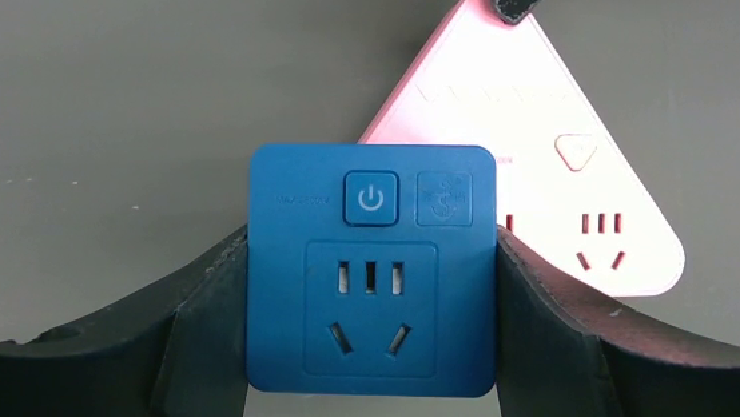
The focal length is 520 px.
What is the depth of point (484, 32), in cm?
18.1
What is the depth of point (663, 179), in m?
0.23
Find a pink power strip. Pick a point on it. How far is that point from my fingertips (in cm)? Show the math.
Where the fingertips would meet: at (372, 239), depth: about 14.9 cm
Pink power strip: at (488, 84), depth: about 18.1 cm
Forward = object depth - fingertip depth = 18.1 - 14.9 = 3.2 cm
Right of the fingertips: about 4.0 cm
Down from the fingertips: about -4.9 cm
Distance = sqrt(forward^2 + right^2 + down^2) = sqrt(3.2^2 + 4.0^2 + (-4.9)^2) = 7.1 cm
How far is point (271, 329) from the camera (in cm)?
12.0
